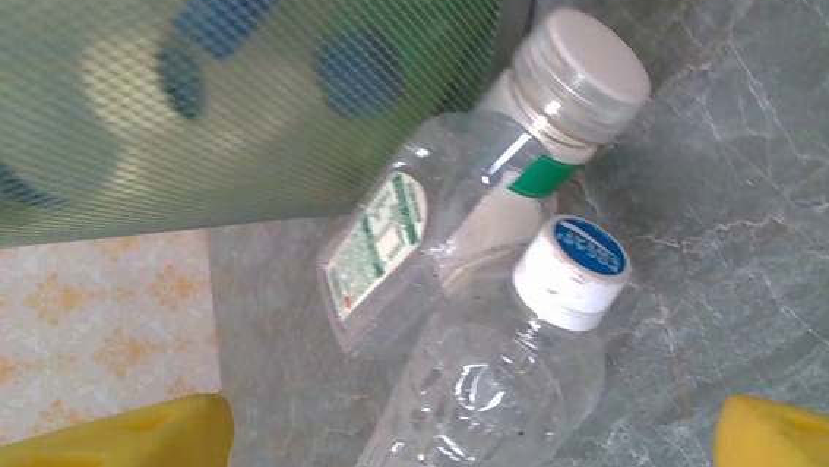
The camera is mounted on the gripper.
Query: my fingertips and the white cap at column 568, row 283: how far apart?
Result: Approx. 0.074m
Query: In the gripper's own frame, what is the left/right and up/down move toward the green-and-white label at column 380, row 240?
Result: Left 0.035m and down 0.033m
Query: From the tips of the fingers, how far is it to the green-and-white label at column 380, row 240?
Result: Approx. 0.128m
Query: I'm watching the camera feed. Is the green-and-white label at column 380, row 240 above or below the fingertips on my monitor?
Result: Above
